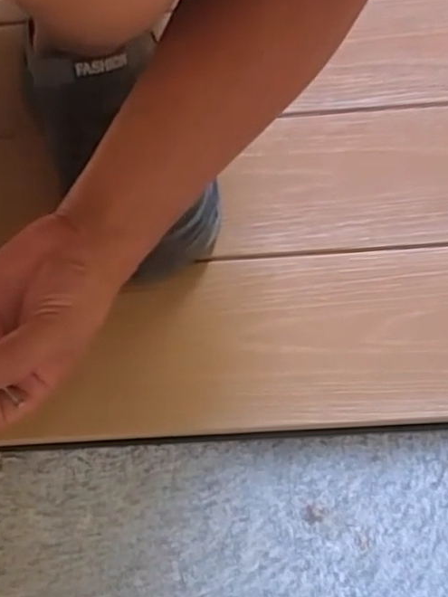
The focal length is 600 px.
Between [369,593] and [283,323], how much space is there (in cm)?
20.8

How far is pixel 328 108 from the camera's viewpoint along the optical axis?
1.986 feet

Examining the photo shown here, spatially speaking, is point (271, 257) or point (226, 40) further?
point (271, 257)

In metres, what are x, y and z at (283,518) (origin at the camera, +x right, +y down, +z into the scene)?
(0.043, 0.158, 0.405)

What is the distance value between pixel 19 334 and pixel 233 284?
21.0cm

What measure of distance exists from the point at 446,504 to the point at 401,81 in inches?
15.15

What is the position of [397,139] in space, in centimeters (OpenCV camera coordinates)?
(14.8, -12.8, 57.4)

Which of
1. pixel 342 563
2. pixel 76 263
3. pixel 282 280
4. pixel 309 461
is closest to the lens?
pixel 76 263

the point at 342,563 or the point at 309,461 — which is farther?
the point at 309,461

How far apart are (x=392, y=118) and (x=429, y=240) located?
0.443ft

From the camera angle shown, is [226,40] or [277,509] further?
[277,509]

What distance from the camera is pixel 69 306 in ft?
1.111

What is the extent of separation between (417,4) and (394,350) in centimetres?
38.3

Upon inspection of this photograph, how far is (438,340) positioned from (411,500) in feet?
0.402

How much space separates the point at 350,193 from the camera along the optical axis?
1.757 ft

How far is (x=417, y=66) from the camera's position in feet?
2.037

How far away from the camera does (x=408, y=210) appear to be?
0.526m

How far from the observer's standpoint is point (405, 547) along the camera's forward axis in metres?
0.396

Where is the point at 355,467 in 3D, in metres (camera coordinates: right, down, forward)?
(0.096, 0.126, 0.429)

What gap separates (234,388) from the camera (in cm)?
45.0

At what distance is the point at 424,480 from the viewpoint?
0.425 m

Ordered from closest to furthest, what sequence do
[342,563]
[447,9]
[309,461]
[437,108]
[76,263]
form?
[76,263]
[342,563]
[309,461]
[437,108]
[447,9]

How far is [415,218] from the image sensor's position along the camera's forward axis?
51.9cm
